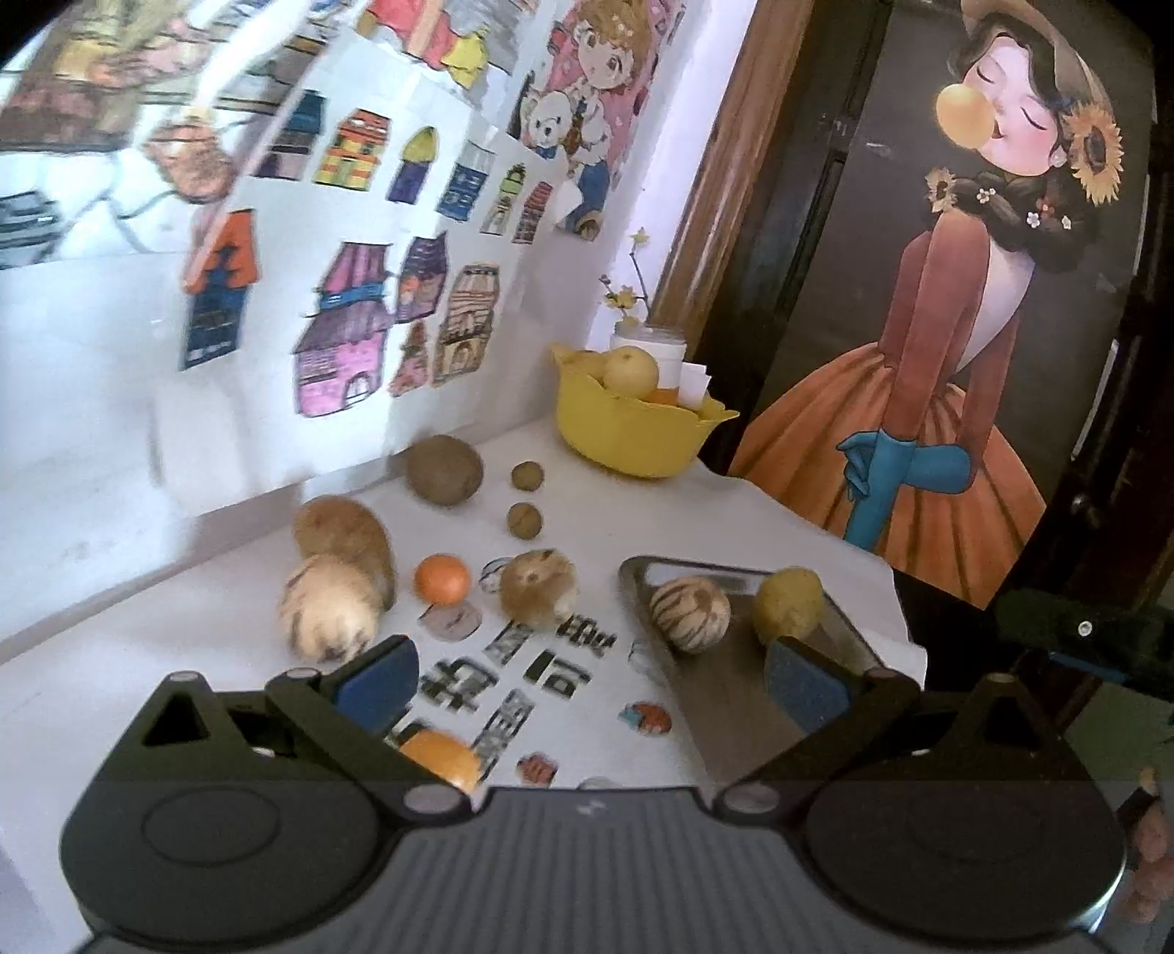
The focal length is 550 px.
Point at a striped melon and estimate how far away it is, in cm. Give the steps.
Position in the image: (690, 613)
Endpoints: (668, 580), (715, 643)
Apparent size = sqrt((715 - 668)**2 + (643 - 580)**2) = 79 px
True size ~ 5.1 cm
Depth = focal length * true size / apparent size = 550 * 5.1 / 79 = 35.5 cm
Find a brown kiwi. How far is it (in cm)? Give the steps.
Position in the image: (445, 470)
Endpoints: (415, 494), (469, 445)
Apparent size = sqrt((469 - 415)**2 + (494 - 445)**2) = 73 px
True size ~ 5.8 cm
Depth = focal length * true size / apparent size = 550 * 5.8 / 73 = 43.7 cm
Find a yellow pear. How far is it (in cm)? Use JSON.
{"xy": [789, 606], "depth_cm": 36.9}
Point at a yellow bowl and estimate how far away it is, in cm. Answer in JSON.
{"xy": [632, 434], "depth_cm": 54.7}
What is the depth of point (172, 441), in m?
0.21
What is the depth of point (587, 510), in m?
0.50
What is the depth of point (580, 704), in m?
0.28
